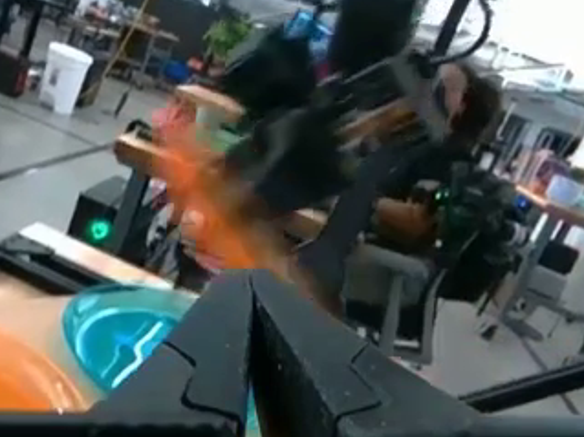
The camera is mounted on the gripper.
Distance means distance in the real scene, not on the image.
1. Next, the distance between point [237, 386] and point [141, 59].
221.4in.
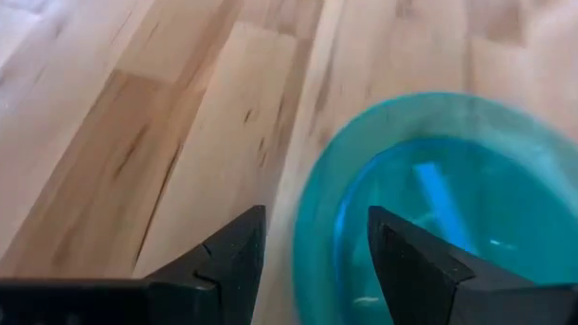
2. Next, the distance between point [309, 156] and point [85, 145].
3.8in.
